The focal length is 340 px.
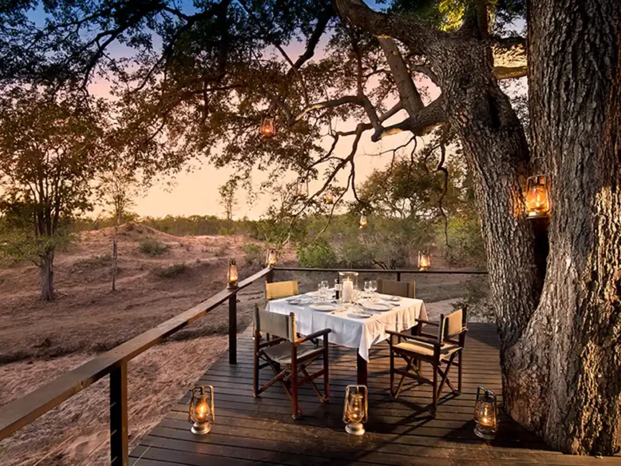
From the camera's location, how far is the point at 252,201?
248 inches

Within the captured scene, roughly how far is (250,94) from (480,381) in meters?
4.87

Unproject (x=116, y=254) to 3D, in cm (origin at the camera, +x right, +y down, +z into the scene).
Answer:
(-842, 95, 1426)

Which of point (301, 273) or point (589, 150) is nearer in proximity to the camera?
point (589, 150)

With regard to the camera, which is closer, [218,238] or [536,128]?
[536,128]

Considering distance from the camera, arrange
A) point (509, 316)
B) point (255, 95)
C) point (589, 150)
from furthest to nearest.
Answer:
point (255, 95)
point (509, 316)
point (589, 150)

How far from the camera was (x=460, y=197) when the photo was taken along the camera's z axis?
8.26 metres

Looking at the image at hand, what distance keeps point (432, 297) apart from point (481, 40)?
9.05 meters

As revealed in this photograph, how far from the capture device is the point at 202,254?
18.2 metres

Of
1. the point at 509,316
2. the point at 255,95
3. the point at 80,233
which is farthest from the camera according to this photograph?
the point at 80,233

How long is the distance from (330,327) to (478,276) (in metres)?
7.26

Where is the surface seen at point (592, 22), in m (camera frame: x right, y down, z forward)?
(1.67, -1.25, 2.08)

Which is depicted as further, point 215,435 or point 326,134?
point 326,134

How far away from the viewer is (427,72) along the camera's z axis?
3763 mm

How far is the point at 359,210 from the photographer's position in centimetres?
599

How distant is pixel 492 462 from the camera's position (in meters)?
2.21

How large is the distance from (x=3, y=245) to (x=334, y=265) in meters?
11.1

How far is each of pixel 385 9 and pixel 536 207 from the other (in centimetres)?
351

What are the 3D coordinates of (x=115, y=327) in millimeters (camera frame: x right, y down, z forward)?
(-5899, 2865, 9960)

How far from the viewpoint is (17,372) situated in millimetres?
7323

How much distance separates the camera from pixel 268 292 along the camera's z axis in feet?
13.8

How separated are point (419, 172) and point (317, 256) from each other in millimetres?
6050

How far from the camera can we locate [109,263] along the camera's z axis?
15493 millimetres
